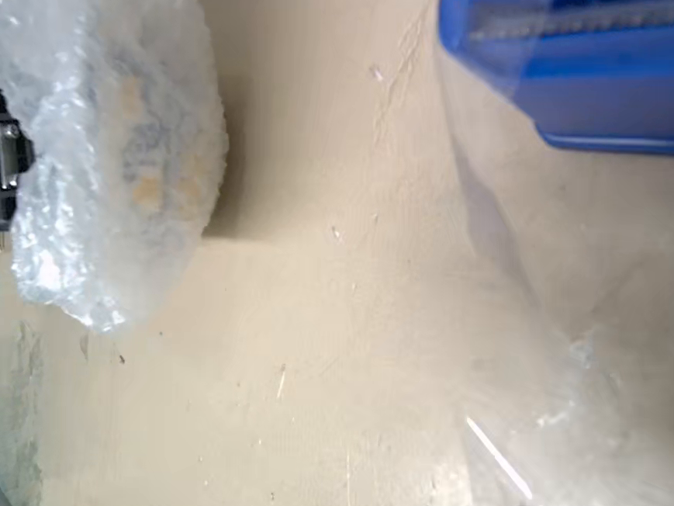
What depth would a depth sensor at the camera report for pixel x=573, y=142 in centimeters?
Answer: 12.2 cm
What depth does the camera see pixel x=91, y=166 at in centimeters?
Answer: 15.2 cm
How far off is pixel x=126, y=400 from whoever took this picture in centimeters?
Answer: 31.6 cm
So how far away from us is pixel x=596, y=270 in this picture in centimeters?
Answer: 12.7 cm
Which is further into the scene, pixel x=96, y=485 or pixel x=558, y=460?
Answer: pixel x=96, y=485
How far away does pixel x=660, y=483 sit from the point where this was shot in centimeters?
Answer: 11.7 cm
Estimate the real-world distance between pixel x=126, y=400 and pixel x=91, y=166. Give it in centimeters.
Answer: 20.3 cm
